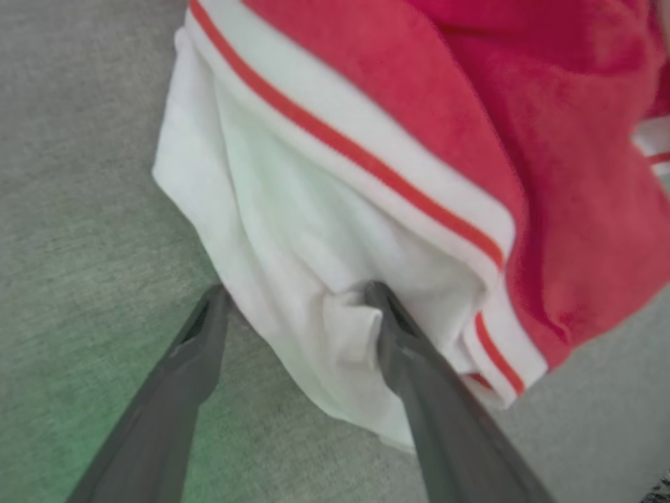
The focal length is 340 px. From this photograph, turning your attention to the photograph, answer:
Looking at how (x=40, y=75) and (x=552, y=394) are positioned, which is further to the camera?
(x=552, y=394)

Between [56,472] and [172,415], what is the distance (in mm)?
61

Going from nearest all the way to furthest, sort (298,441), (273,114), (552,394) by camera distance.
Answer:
(273,114)
(298,441)
(552,394)

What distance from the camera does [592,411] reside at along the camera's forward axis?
0.538 ft

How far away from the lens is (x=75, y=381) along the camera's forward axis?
0.091 m

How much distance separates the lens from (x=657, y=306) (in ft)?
0.593

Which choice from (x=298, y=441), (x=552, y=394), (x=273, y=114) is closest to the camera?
(x=273, y=114)

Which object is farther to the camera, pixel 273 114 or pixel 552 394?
pixel 552 394

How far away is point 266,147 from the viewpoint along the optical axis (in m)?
0.091

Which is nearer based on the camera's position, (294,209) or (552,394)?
(294,209)

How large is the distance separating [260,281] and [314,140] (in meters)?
0.043

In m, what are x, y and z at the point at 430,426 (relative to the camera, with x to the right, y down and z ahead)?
(0.018, 0.033, 0.067)

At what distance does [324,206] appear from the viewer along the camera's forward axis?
0.092m

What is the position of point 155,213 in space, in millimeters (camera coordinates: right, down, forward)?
(-56, -12, 102)

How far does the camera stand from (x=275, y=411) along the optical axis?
0.112 m

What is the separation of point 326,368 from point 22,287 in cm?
9.0

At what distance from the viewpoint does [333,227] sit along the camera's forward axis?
0.094m

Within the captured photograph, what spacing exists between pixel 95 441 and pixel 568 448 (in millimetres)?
186

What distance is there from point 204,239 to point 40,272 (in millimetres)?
49

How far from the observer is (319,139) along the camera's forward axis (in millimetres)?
83

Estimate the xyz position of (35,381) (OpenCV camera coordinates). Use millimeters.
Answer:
(-85, 37, 88)

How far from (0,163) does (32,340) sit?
5.4 cm

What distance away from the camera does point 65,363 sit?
0.297 feet
